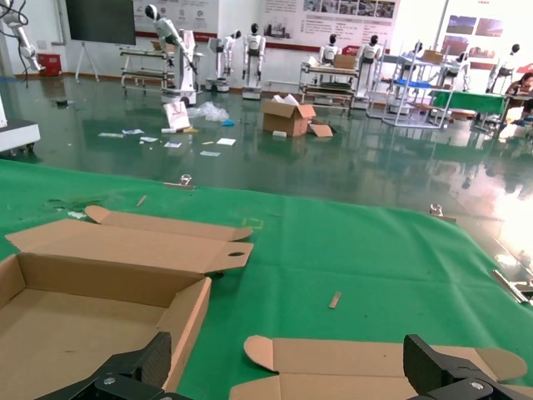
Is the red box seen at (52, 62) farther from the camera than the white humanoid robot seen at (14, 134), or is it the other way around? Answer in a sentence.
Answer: The red box lies farther out.
